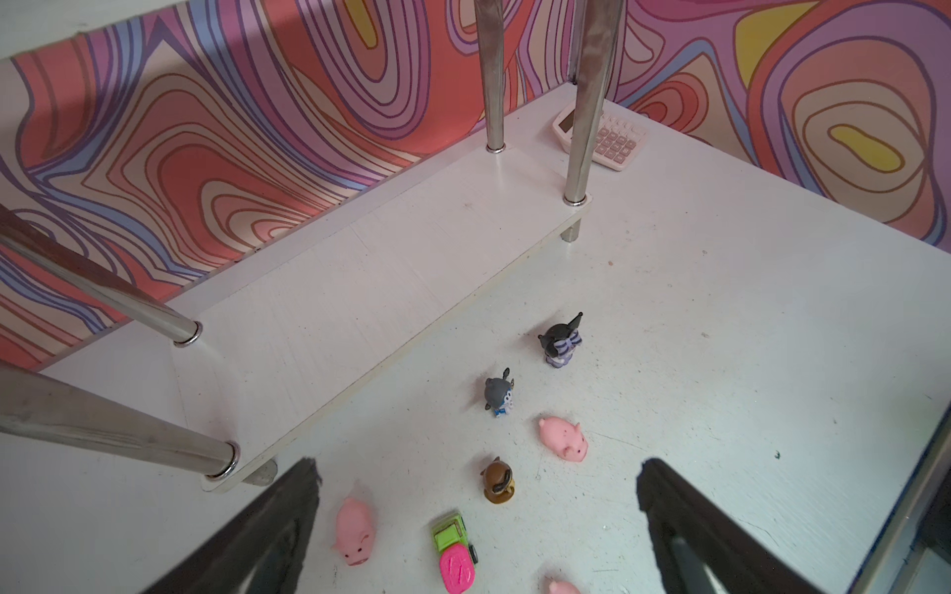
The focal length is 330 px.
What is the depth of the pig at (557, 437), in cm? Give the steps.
Real size ≈ 4.4 cm
Endpoints: (540, 433), (588, 445)
Size in the image = √((588 − 540)² + (445 − 433)²) = 49 px
Distance = focal length × real size / size in the image = 330 × 4.4 / 49 = 29.6 cm
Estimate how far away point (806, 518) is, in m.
0.284
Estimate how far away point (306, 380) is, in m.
0.329
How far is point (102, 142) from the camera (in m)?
0.394
